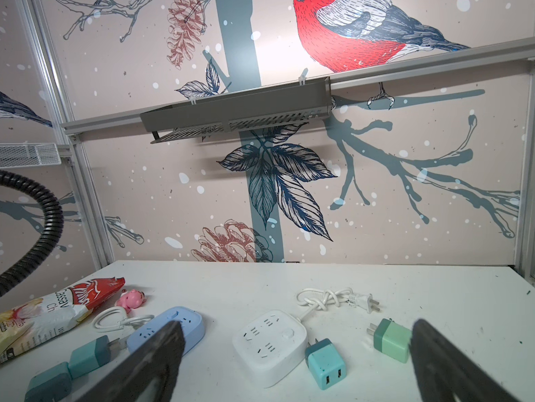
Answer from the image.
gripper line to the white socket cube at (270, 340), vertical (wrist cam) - 24 centimetres down
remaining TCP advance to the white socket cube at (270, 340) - 16 centimetres
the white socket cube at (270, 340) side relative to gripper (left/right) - Left
